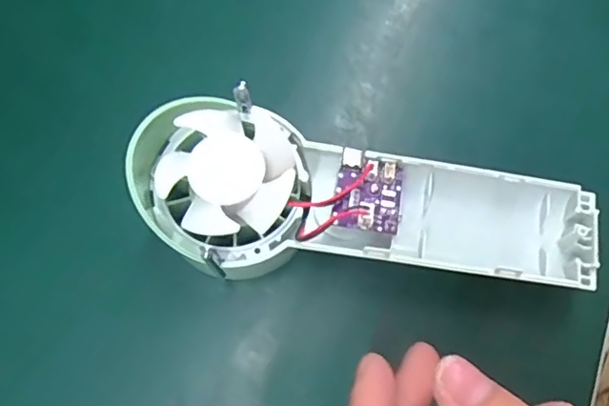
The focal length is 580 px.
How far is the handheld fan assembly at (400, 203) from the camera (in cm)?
22.0
